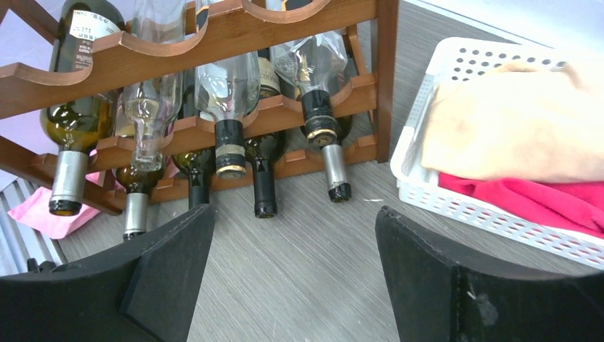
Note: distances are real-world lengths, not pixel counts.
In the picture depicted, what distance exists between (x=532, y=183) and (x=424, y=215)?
0.125m

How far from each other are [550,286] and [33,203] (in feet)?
2.269

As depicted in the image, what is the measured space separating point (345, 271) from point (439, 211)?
13.2cm

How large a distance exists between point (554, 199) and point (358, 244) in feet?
0.654

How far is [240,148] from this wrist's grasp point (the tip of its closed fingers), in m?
0.167

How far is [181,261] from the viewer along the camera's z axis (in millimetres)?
112

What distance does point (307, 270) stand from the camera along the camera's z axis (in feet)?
1.254

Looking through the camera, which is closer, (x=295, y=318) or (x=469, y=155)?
(x=469, y=155)

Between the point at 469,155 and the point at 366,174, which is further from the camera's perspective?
the point at 366,174

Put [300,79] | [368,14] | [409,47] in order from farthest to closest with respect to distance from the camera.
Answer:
[409,47] > [300,79] > [368,14]

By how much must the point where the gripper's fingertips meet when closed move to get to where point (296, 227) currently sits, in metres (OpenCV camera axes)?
(0.001, 0.052, 0.260)

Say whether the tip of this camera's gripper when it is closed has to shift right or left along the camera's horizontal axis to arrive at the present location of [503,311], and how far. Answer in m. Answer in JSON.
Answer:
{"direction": "right", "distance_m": 0.042}

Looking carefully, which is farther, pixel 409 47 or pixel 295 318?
pixel 409 47

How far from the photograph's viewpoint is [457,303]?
7.4 centimetres

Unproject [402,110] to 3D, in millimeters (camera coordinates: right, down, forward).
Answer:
(151, -93, 448)

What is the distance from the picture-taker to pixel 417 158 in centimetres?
38.9

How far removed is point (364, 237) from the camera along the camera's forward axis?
0.384 m

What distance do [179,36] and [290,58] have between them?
0.187m

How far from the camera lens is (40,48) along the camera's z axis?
1.836ft

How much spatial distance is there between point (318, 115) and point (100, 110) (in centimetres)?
27.0

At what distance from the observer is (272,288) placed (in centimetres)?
38.2

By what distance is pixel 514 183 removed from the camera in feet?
0.895

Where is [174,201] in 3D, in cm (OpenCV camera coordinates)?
(-18.9, 4.0, 47.0)

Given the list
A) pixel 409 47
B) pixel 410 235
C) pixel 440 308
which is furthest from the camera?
pixel 409 47

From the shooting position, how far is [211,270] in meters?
0.411

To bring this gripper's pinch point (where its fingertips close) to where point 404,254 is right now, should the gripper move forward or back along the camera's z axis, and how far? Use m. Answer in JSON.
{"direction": "back", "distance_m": 0.040}

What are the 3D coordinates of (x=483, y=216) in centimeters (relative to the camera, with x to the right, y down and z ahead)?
(19.4, 4.4, 31.9)
